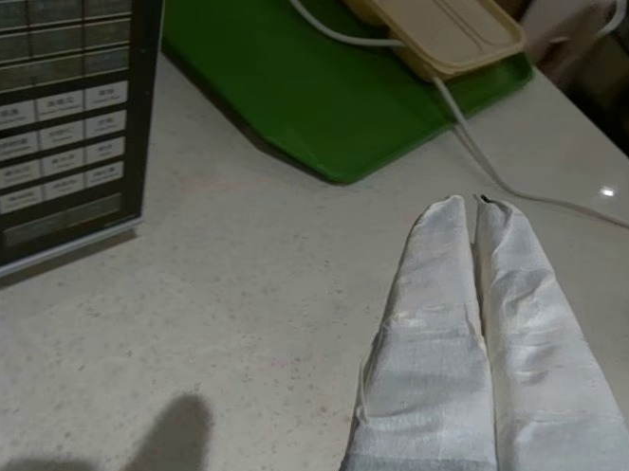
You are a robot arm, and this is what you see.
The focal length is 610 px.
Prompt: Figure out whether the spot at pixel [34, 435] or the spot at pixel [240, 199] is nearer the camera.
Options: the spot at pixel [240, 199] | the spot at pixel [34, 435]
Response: the spot at pixel [34, 435]

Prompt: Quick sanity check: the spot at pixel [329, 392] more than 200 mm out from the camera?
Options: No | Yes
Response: Yes

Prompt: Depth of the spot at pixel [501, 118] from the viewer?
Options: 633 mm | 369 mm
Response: 633 mm

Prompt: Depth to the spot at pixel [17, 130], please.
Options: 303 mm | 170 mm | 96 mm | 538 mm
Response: 303 mm

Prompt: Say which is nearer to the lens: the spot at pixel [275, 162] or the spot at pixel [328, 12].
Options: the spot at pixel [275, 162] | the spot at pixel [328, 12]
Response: the spot at pixel [275, 162]

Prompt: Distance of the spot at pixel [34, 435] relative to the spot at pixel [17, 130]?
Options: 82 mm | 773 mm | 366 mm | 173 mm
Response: 173 mm

